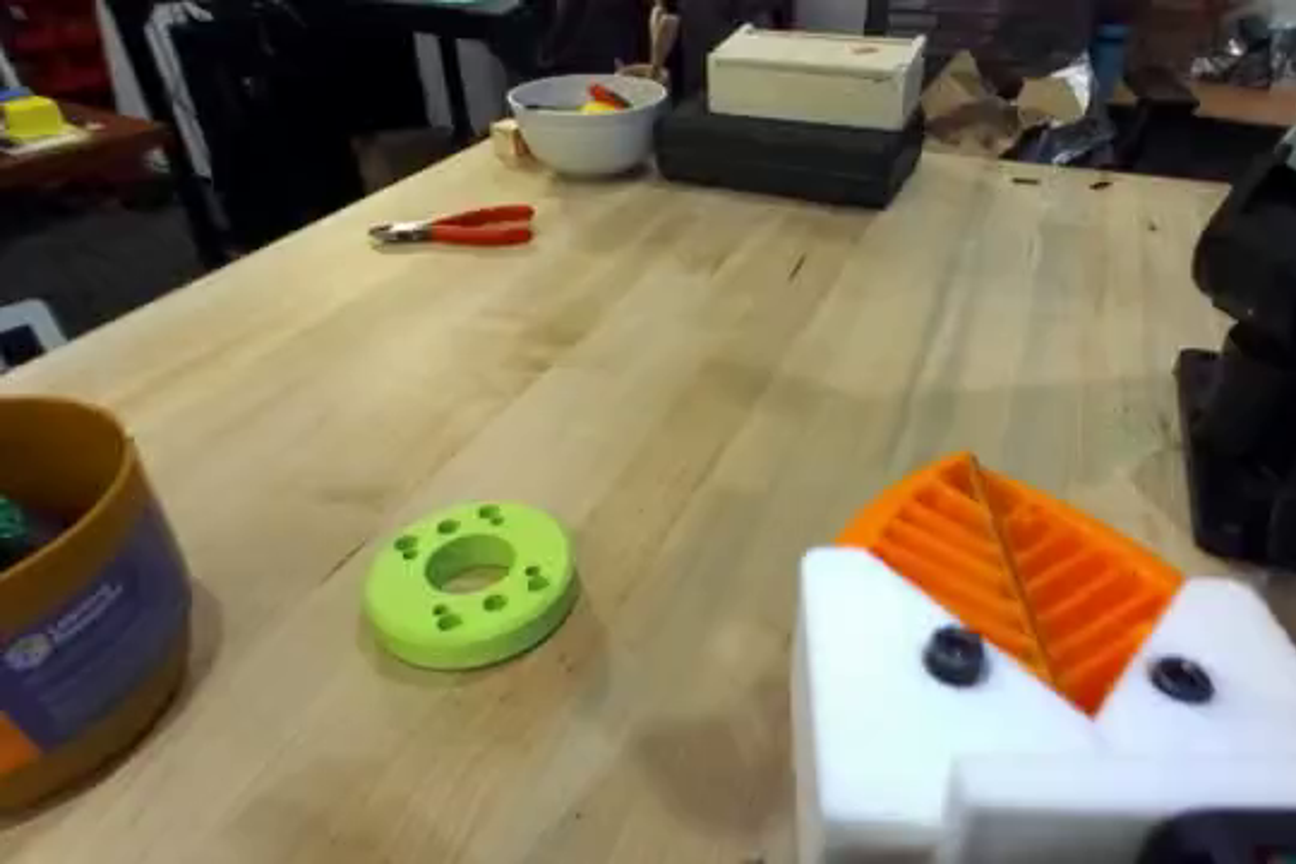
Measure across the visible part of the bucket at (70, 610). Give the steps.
Actual size ≈ 13.4 cm
Opposite edges: (95, 771), (96, 409)
Size in pixels = √((96 − 95)² + (771 − 409)²) = 362 px
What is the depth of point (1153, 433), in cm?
50.7
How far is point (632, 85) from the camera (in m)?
0.891
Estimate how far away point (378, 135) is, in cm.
261.0
